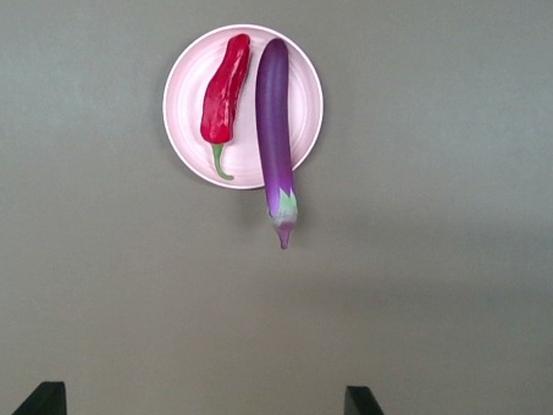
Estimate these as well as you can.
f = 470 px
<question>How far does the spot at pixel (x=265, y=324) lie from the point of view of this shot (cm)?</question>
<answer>65.7</answer>
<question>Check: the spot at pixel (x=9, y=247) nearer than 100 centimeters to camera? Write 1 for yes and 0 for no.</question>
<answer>1</answer>
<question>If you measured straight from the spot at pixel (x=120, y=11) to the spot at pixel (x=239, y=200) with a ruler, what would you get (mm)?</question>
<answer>280</answer>
